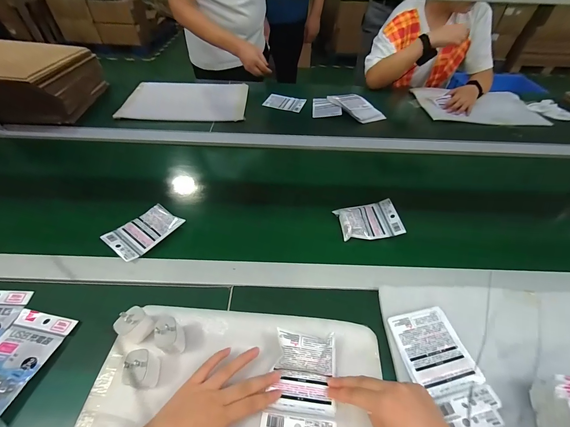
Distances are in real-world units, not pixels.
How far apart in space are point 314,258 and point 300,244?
0.207 ft

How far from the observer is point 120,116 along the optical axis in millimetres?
858

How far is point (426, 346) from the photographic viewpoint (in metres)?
0.41

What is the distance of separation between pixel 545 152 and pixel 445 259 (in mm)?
457

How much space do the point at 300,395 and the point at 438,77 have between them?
1.24m

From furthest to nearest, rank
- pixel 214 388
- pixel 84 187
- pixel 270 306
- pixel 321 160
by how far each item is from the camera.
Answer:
pixel 321 160, pixel 84 187, pixel 270 306, pixel 214 388

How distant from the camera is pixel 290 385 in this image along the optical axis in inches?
14.72

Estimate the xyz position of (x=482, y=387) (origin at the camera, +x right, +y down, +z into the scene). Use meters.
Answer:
(0.277, 0.246, 0.372)

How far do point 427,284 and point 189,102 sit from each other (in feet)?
3.18

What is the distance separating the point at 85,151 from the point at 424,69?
1245 mm

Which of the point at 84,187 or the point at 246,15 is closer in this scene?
the point at 84,187

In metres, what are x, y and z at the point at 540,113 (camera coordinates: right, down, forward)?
(0.887, -0.348, 0.920)

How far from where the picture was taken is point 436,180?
1093 mm

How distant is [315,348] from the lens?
0.37 m

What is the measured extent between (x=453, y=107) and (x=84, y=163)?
1179 mm

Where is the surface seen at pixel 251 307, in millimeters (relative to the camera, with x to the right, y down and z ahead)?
(-59, 167, 469)

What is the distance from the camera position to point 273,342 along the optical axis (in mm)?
411

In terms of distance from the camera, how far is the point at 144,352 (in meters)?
0.36

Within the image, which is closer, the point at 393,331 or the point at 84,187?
the point at 393,331

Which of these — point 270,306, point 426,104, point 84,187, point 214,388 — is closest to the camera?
point 214,388

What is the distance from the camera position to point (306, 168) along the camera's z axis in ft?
4.67

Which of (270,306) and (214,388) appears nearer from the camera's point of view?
(214,388)

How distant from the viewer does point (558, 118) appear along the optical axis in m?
0.95
